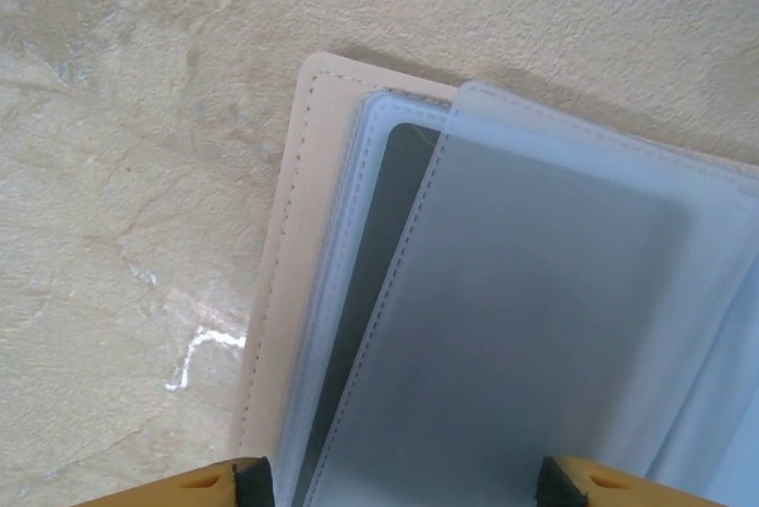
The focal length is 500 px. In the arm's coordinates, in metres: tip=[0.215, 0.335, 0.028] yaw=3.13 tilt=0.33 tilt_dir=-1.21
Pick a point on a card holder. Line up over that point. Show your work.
Card holder: at (531, 316)
Where the gripper would land: (410, 459)
Error right in the image: about 0.023 m
Error up in the image: about 0.031 m
Image right, in the arm's axes = (cos(yaw), sin(yaw)) = (cos(3.13), sin(3.13)) = (-1.000, 0.012)
Image up, in the arm's axes = (-sin(yaw), cos(yaw)) = (-0.012, -1.000)
Move = error right * image right + error up * image up = 0.023 * (-1.000, 0.012) + 0.031 * (-0.012, -1.000) = (-0.023, -0.031) m
Target = tip + move = (0.215, 0.335) + (-0.023, -0.031) = (0.192, 0.304) m
Distance to move = sqrt((-0.023)^2 + (-0.031)^2) = 0.039 m
Lined up before the move (within 0.02 m)? 0.039 >= 0.02, so no
